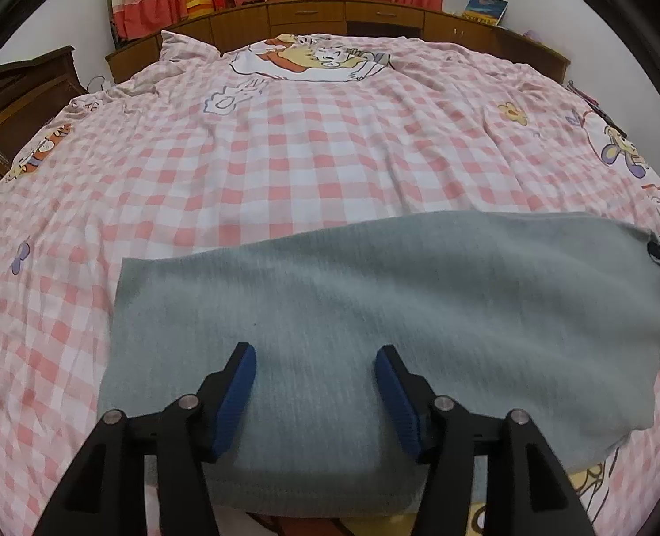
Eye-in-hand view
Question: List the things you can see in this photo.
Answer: A bed with a checked cover, a piece of fabric lying on it, black gripper fingers with blue pads, and wooden furniture with drawers are in view.

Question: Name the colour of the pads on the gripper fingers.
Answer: The pads on the gripper fingers are dark blue.

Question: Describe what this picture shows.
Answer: Two gripper fingers are held over a plain grey-green piece of fabric spread on a bed with a pink and white checked cover decorated with cartoon characters, with wooden furniture behind it.

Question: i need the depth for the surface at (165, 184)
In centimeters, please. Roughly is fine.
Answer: 20 centimetres.

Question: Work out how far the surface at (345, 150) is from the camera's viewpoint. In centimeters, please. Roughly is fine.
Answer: It's roughly 22 centimetres from the lens.

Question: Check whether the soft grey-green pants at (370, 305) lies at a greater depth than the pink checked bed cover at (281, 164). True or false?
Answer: False

